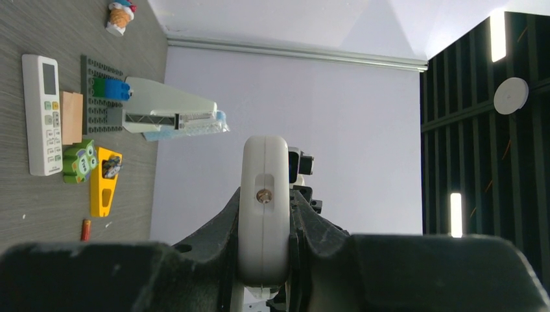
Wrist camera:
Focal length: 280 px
### In the real world, how wide is the small white plastic cover located at (264, 218)?
1.6cm

### Along its longest axis, how long is the white remote located at (41, 84)?
[a] 14.7cm
[b] 27.1cm
a

### How far into the scene is the small white plastic cover located at (264, 218), counting from the camera?
[a] 5.3cm
[b] 9.0cm
b

### Check the length of the small white plastic cover located at (264, 218).
[a] 5.2cm
[b] 9.9cm
a

